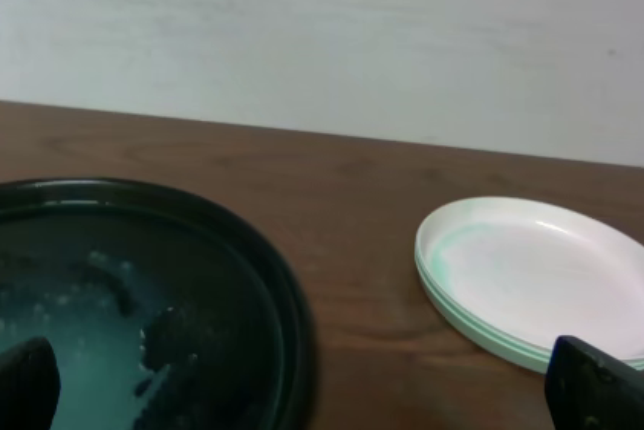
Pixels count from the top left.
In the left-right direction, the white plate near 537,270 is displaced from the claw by 19.1 cm to the right.
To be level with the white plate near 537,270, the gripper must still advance 26.2 cm.
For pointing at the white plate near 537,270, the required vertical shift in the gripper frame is down.
